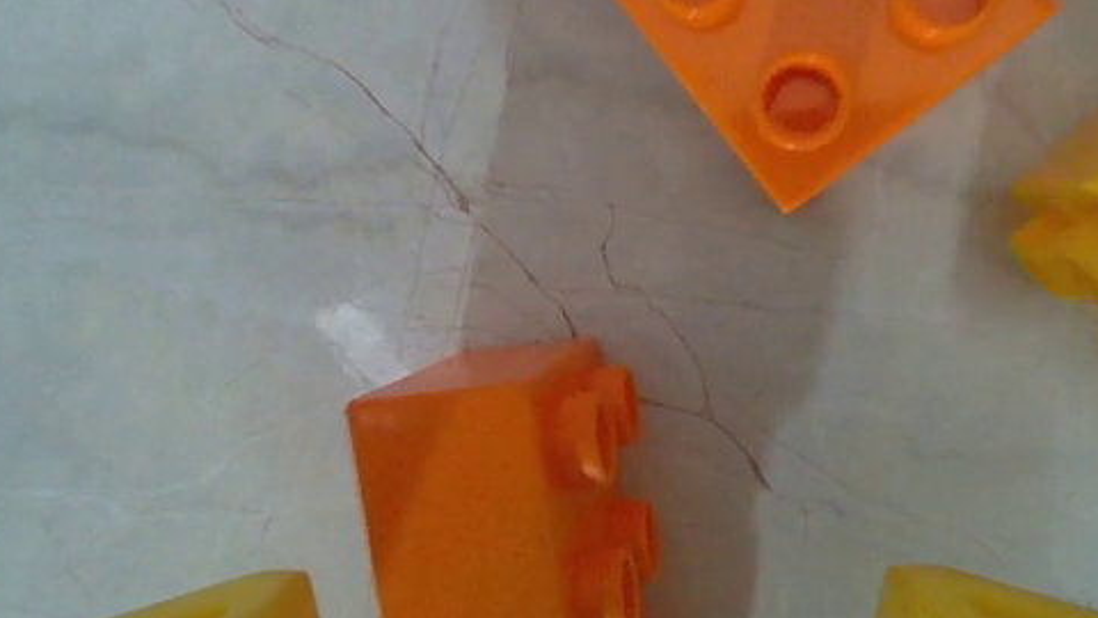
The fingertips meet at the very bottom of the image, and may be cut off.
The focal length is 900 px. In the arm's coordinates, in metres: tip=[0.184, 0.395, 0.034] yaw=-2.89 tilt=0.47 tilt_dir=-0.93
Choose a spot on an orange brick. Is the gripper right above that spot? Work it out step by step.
Orange brick: pixel (502, 573)
Going straight down, the gripper lands at: (593, 614)
Gap right in the image ≈ -0.007 m
Gap up in the image ≈ 0.007 m
Image right, in the arm's axes = (cos(yaw), sin(yaw)) = (cos(-2.89), sin(-2.89)) = (-0.969, -0.249)
Image up, in the arm's axes = (-sin(yaw), cos(yaw)) = (0.249, -0.969)
Move = gap right × image right + gap up × image up = -0.007 × (-0.969, -0.249) + 0.007 × (0.249, -0.969) = (0.009, -0.005) m
Target = tip + move = (0.184, 0.395) + (0.009, -0.005) = (0.193, 0.390) m
Length of the move = √(0.009² + (-0.005)²) = 0.010 m
Lined up (within 0.02 m)? 0.010 < 0.02, so yes
